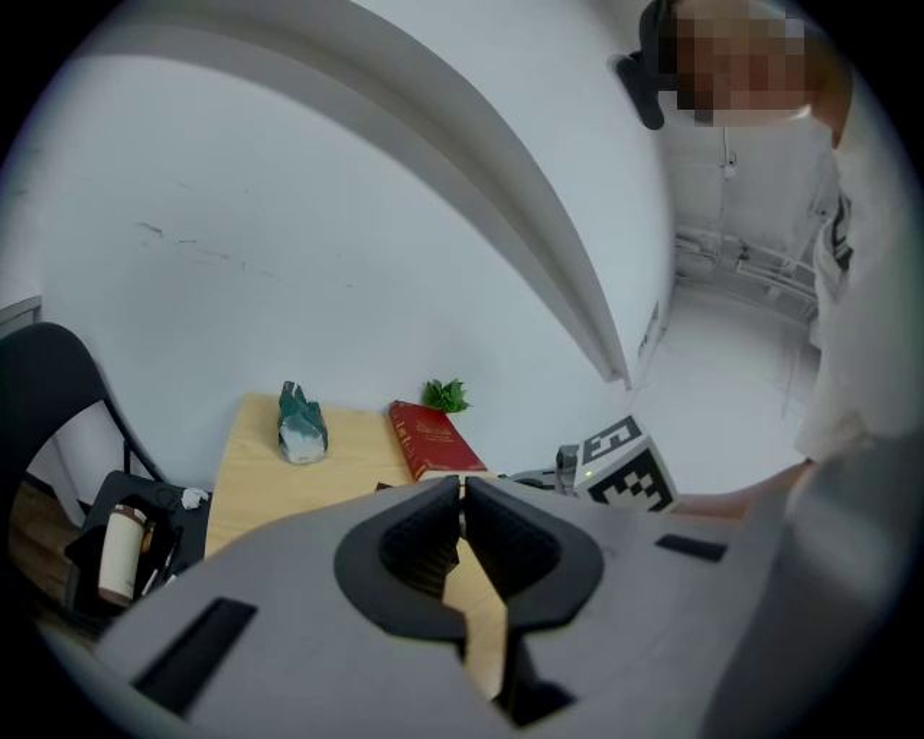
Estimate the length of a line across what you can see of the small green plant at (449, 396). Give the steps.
True size: about 14.0 cm
Opposite edges: (423, 396), (464, 396)
Apparent size = 464 - 423 = 41 px
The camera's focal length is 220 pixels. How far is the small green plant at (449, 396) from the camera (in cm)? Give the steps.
Distance from the camera = focal length * true size / apparent size = 220 * 14.0 / 41 = 75.1 cm
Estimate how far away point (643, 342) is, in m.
1.77
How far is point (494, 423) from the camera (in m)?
0.98
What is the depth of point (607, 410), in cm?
229.8
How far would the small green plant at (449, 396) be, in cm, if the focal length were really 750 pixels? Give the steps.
Distance from the camera = focal length * true size / apparent size = 750 * 14.0 / 41 = 256.1 cm
